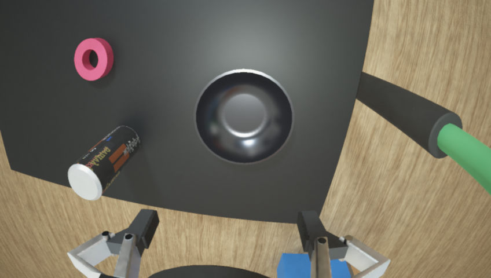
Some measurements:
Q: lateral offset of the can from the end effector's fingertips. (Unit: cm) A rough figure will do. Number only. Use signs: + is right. -16
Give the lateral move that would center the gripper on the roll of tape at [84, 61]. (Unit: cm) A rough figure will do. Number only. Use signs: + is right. -23
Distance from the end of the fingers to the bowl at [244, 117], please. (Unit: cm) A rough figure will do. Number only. 22
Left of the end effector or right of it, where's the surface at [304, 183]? right
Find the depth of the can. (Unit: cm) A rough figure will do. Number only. 27
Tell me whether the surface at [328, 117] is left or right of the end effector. right
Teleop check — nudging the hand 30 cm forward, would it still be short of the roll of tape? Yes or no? No
